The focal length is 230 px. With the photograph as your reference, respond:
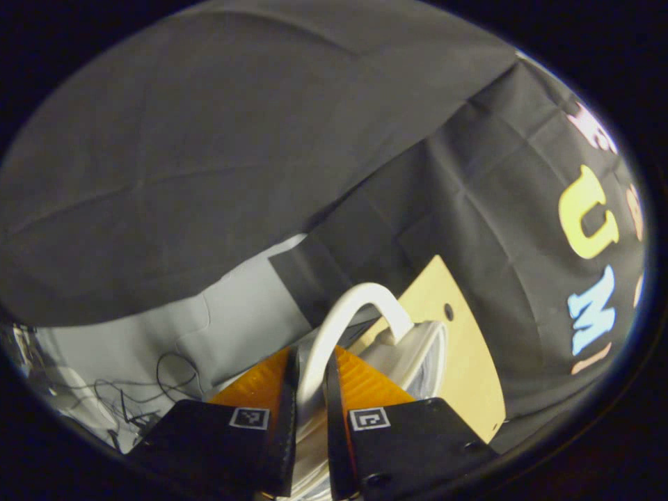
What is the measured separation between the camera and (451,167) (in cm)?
79.2

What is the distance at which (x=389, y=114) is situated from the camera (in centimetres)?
53.2

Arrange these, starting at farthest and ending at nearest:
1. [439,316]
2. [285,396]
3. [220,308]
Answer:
[220,308]
[439,316]
[285,396]

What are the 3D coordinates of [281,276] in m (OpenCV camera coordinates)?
(-0.365, 0.207, 1.510)

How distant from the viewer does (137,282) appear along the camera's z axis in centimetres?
52.8

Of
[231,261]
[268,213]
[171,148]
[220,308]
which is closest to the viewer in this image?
[171,148]

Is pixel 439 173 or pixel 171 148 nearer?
pixel 171 148

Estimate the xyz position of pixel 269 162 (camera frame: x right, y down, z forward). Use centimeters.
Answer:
(-15.4, -24.8, 49.3)

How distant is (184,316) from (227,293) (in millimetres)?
304

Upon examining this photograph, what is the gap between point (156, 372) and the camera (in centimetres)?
61.1

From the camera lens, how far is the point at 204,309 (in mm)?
981

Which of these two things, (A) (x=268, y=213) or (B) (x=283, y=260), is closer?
(A) (x=268, y=213)

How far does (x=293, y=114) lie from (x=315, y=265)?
4.228ft

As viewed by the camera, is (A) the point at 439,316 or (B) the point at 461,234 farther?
(B) the point at 461,234

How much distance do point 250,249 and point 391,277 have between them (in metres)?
0.75

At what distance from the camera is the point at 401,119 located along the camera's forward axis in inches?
22.95

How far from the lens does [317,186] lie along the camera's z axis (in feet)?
2.44

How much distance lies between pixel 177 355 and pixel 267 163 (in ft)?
3.31

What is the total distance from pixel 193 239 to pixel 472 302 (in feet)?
3.53

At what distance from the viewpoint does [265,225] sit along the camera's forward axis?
0.78m

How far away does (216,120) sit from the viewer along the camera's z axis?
0.28 meters

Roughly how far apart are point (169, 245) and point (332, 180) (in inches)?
23.28

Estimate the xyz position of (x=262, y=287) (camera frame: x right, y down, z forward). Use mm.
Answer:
(-447, 267, 1333)
